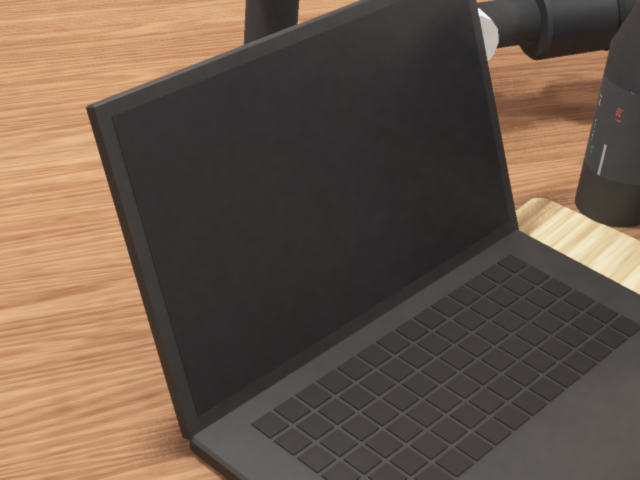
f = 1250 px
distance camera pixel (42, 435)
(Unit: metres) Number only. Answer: 0.737
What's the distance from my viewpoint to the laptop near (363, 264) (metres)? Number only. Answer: 0.819
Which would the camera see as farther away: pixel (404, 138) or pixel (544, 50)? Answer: pixel (544, 50)
